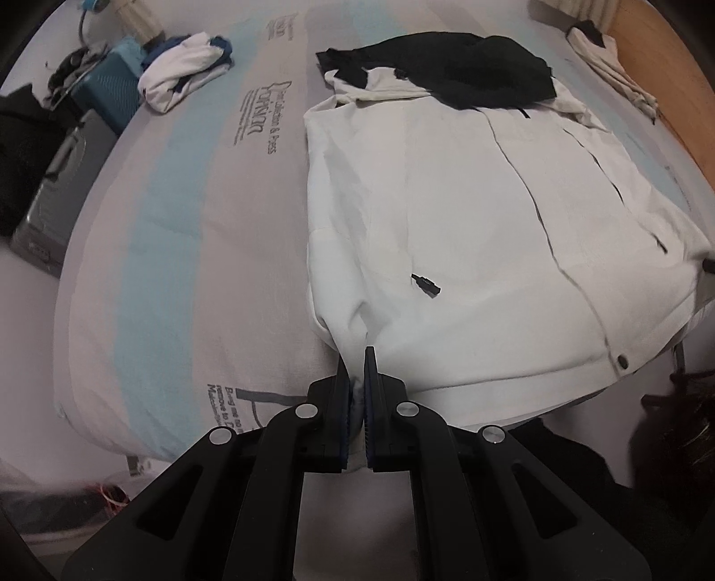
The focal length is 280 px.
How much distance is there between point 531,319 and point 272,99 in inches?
19.64

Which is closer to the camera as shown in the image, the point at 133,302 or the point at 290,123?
the point at 133,302

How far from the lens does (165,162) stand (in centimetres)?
35.0

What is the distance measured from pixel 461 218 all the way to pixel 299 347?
0.189 meters

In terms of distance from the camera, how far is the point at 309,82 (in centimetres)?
39.4

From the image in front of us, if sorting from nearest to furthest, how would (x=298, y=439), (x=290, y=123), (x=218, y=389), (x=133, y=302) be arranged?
(x=298, y=439) → (x=218, y=389) → (x=133, y=302) → (x=290, y=123)

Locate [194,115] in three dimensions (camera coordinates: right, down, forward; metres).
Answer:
(-0.329, -0.366, 0.405)

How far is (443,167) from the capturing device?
268 mm

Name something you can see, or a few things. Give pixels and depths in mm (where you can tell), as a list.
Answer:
- large white jacket (469, 215): 244 mm
- teal case (112, 85)
- grey suitcase (54, 197)
- striped mattress (170, 250): 276 mm
- white-and-blue garment (188, 76)

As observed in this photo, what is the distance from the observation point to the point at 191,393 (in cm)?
21.8

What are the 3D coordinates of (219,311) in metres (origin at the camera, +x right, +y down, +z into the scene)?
(-0.131, 0.017, 0.243)

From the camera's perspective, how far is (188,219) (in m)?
0.291

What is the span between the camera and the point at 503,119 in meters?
0.294

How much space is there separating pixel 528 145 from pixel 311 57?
1.628 ft

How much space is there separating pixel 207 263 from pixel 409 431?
26.9 cm

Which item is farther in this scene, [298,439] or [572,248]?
[572,248]

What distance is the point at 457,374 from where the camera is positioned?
0.648 feet

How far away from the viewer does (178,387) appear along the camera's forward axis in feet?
0.727
